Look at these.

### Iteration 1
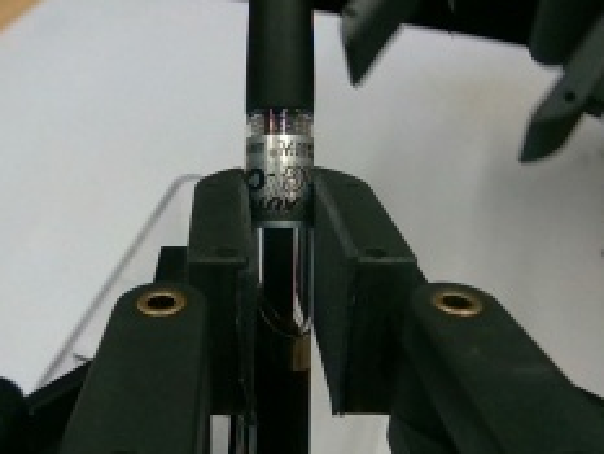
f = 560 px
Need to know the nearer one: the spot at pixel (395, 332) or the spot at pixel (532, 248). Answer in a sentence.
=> The nearer one is the spot at pixel (395, 332).
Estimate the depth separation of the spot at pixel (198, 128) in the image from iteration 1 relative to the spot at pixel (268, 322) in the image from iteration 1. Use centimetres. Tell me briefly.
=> Looks like 31.5 cm.

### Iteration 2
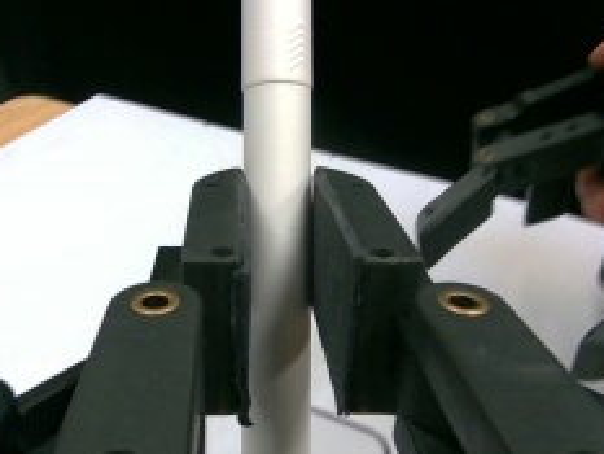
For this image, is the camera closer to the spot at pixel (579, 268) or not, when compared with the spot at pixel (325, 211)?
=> no
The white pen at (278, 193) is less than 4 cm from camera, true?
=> no
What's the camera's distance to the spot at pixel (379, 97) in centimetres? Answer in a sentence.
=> I'd estimate 82.3 cm.
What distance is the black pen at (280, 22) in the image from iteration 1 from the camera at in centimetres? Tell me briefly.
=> 9.0 cm from the camera.
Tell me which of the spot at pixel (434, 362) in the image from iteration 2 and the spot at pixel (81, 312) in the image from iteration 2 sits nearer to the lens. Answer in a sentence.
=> The spot at pixel (434, 362) in the image from iteration 2 sits closer.
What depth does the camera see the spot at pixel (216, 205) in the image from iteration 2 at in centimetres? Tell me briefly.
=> Estimated at 9.7 cm.
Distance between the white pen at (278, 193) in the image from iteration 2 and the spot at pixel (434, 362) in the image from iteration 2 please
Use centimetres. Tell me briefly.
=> Estimated: 4.6 cm.
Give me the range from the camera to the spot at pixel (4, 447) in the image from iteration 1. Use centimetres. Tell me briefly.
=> 5.1 cm or so.
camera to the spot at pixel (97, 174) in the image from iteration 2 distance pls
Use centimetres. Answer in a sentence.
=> The depth is 43.7 cm.
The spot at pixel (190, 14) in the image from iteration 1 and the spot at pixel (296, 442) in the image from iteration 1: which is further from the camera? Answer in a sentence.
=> It's the spot at pixel (190, 14) in the image from iteration 1.
